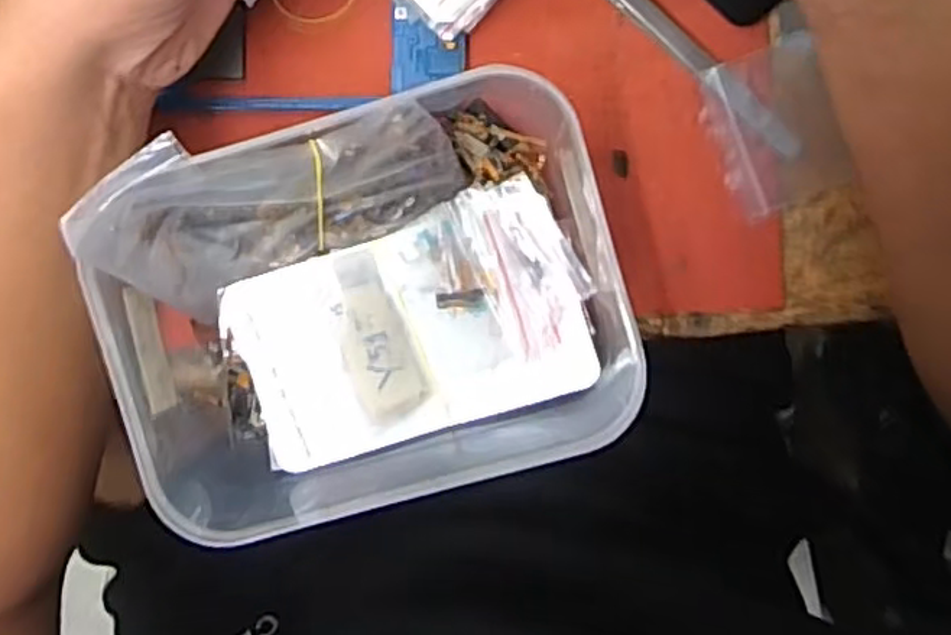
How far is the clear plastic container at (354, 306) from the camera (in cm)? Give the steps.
Endpoints: (103, 364), (610, 229)
Actual size ≈ 19.2 cm
Size in the image = √((610 - 103)² + (364 - 229)²) = 525 px
Focal length ≈ 880 px
Depth = focal length · actual size / size in the image = 880 · 19.2 / 525 = 32.2 cm
